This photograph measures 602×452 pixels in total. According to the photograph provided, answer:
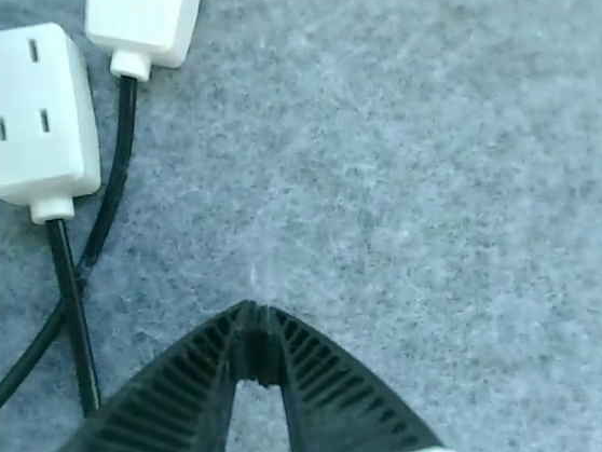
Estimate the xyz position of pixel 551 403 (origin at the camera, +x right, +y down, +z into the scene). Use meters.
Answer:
(0.076, 0.054, 0.148)

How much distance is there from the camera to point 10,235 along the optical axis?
15.1cm

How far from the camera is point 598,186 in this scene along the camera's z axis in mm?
158

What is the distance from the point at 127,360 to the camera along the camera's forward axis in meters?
0.146

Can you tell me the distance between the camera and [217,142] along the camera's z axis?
0.157m

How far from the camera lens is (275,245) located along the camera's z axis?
0.152 metres

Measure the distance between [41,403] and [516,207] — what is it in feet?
0.515

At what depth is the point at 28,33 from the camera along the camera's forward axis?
142 mm

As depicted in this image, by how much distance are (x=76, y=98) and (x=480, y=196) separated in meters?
0.127

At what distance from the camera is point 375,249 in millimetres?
153

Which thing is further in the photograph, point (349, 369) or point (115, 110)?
point (115, 110)

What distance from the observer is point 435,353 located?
14.9 centimetres

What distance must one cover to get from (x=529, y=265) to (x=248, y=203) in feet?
0.296

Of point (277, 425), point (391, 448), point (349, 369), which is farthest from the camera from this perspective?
point (277, 425)

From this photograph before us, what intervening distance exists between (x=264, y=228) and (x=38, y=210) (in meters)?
0.067

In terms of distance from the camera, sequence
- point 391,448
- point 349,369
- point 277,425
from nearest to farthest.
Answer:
1. point 391,448
2. point 349,369
3. point 277,425

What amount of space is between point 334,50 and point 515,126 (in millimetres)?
64

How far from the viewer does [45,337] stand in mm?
143

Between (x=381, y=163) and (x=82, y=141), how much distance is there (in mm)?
90

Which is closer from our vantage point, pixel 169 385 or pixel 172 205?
pixel 169 385

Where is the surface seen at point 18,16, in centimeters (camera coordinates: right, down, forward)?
(-9.4, -7.0, 16.3)

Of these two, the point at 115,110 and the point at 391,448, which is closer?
the point at 391,448

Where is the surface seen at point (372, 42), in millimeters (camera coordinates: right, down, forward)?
(24, -61, 164)
